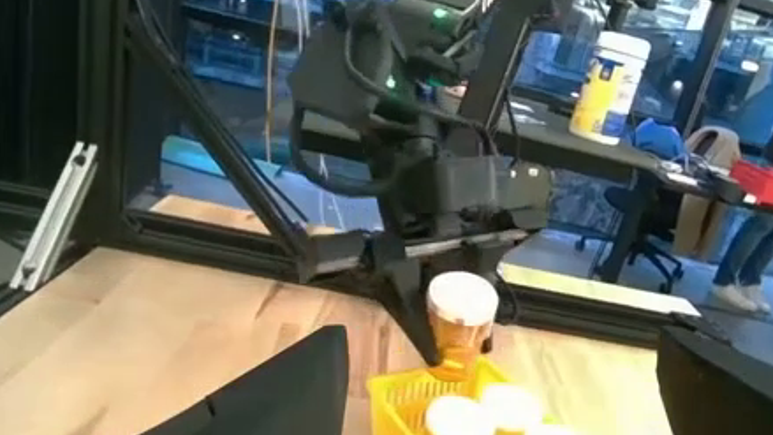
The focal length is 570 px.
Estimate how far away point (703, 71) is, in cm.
339.2
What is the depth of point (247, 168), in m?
0.577
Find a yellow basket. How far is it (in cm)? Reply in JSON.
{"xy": [402, 391], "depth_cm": 40.8}
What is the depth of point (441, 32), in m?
0.410
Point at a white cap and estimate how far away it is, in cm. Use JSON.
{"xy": [460, 293], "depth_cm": 38.1}
